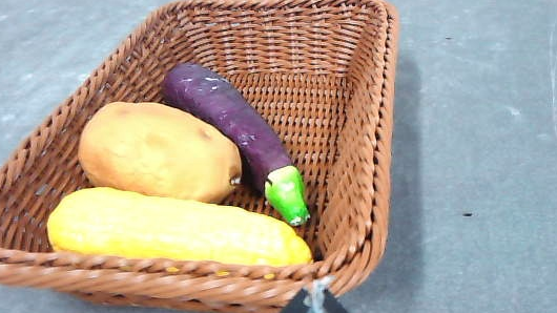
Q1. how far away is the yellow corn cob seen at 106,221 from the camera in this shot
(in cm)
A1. It's roughly 22.1 centimeters from the lens.

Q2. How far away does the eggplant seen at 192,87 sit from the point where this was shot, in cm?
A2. Estimated at 30.5 centimeters.

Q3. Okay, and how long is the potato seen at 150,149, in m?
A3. Looks like 0.085 meters.

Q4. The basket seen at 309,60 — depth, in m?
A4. 0.393 meters, roughly.

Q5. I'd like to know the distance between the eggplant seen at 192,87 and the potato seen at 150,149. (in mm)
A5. I'd say 82 millimeters.

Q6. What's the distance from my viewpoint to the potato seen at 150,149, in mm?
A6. It's roughly 239 millimeters from the lens.

